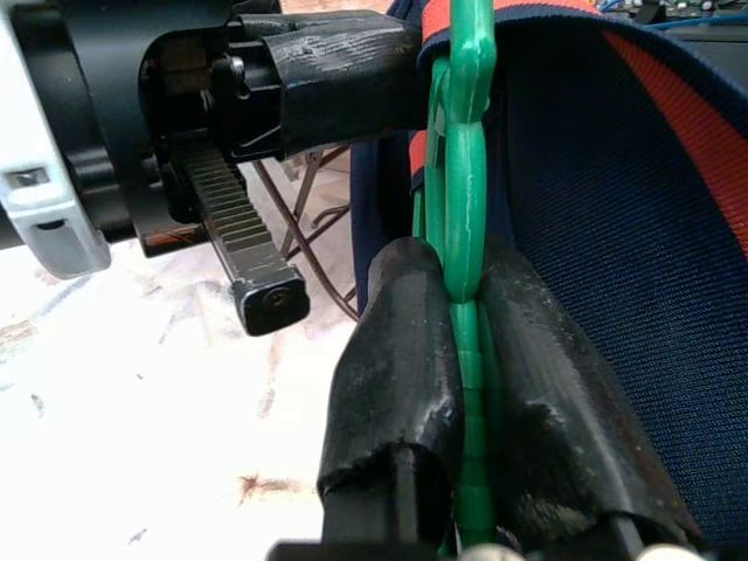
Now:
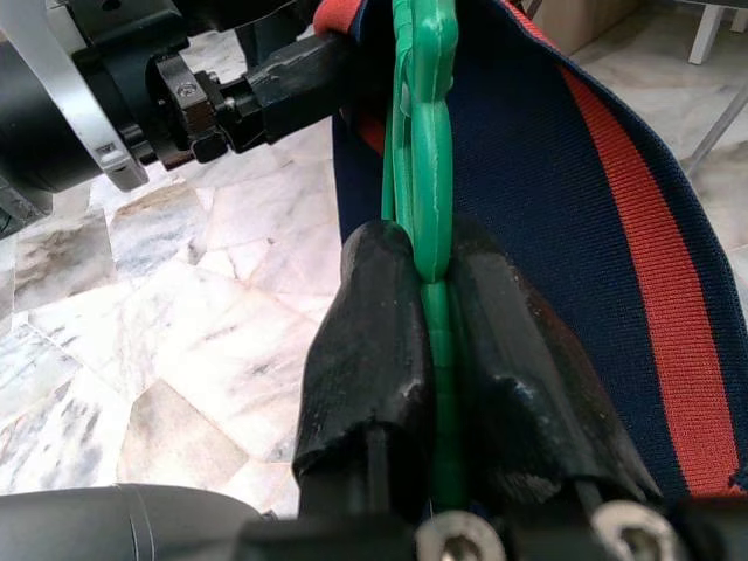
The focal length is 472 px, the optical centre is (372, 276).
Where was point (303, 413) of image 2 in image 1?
on the gripper
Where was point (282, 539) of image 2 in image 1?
on the gripper
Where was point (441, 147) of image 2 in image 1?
moved
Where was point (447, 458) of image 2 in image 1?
on the gripper
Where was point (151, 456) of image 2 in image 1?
out of view
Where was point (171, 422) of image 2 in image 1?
out of view
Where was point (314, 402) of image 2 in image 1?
on the gripper
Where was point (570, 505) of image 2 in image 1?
on the gripper
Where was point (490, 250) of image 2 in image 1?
on the gripper
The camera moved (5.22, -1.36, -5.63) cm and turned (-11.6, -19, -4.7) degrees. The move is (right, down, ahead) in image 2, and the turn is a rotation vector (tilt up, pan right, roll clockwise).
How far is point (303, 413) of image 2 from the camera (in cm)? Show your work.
In image 1: it moves with the camera, so can't triangulate
Estimated depth ~ 6.3 cm
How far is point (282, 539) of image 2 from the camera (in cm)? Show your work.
In image 1: it moves with the camera, so can't triangulate
Estimated depth ~ 5.5 cm
